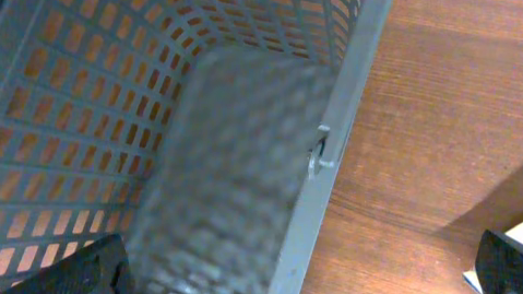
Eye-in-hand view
forward reach from the jaw tips to the basket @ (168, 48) (cm): 38.9
gripper lateral delta to the basket (cm; positive means right): -17.6
